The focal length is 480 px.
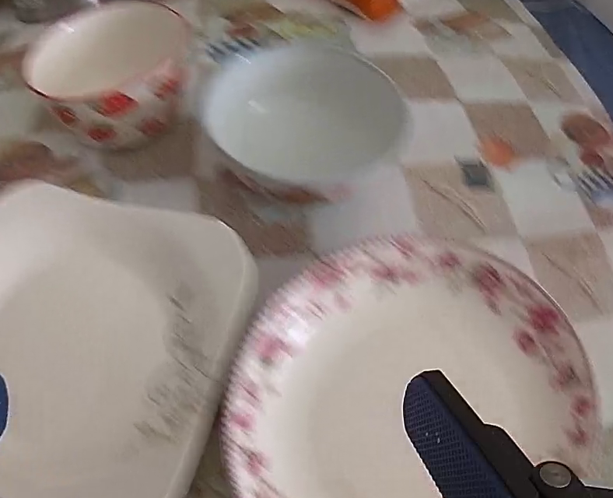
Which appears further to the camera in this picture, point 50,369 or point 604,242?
point 604,242

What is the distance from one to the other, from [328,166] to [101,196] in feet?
0.472

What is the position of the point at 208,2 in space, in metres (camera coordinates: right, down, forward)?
(-0.087, -0.241, 0.416)

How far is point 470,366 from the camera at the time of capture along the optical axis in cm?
22.9

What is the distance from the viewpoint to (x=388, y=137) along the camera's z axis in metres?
0.257

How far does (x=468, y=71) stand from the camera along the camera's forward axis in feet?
1.218

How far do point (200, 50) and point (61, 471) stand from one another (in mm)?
330

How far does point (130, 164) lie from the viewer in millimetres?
298

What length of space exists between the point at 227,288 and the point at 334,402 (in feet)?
0.244

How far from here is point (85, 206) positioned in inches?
9.69

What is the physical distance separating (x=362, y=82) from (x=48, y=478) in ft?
0.905

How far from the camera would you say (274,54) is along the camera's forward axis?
28.3 cm

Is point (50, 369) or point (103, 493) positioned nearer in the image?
point (103, 493)

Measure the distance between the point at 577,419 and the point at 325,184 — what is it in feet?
0.574

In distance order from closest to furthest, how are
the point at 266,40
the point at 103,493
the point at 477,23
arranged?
the point at 103,493, the point at 266,40, the point at 477,23

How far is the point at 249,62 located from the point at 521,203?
0.198 meters

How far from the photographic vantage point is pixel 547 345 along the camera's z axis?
0.225 metres

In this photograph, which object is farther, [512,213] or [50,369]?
[512,213]

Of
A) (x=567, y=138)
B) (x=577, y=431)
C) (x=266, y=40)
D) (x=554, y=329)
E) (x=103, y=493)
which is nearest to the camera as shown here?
(x=103, y=493)

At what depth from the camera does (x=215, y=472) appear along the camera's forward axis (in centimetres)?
19.8

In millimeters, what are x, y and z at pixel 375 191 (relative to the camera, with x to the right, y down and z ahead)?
(43, -35, 295)

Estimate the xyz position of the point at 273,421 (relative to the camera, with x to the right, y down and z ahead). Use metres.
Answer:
(-0.012, 0.077, 0.205)

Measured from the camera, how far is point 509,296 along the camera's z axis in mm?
238
